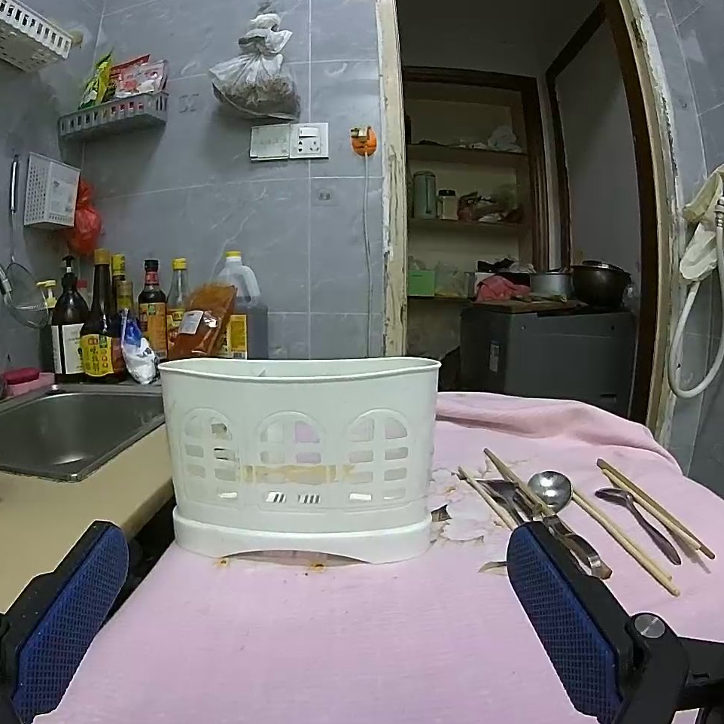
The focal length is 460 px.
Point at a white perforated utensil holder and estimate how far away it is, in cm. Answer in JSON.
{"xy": [287, 455], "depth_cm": 27.9}
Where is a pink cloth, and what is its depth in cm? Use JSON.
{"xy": [257, 713], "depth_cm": 16.6}
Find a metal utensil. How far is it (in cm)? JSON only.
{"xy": [617, 496], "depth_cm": 34.3}
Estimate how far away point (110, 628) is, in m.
0.22
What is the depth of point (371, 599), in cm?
25.4
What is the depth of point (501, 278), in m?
1.94
